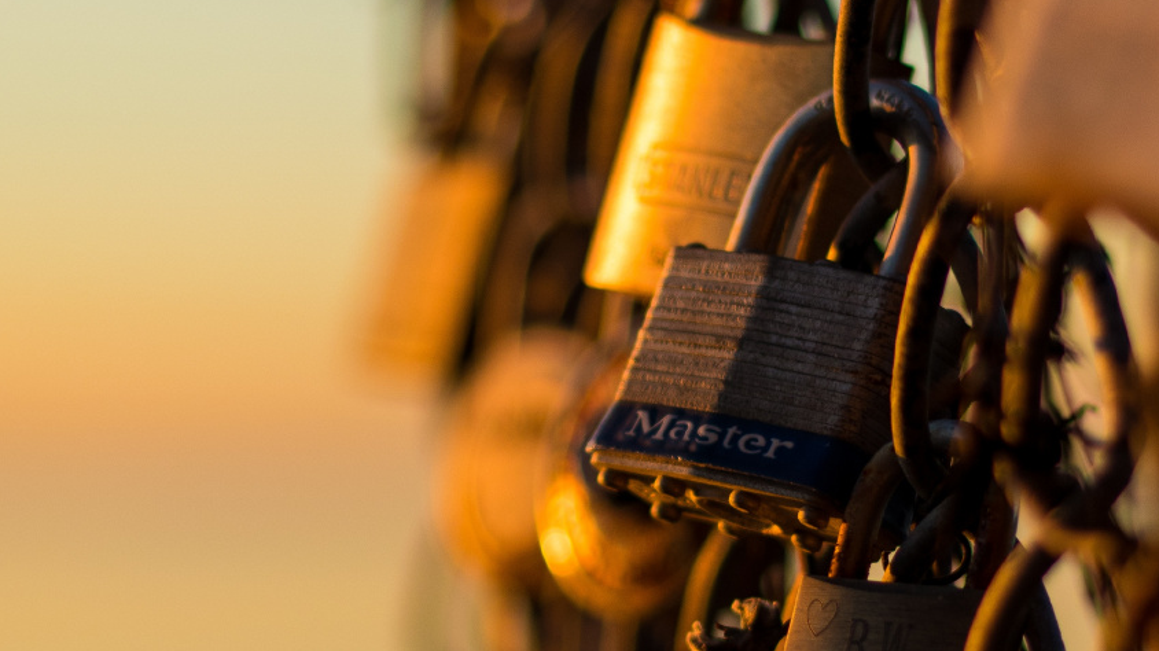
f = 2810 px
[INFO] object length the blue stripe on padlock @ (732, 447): 35 millimeters
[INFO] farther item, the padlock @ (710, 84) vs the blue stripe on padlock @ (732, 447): the padlock
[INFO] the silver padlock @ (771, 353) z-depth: 375 millimeters
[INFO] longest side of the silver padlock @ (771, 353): 64 millimeters
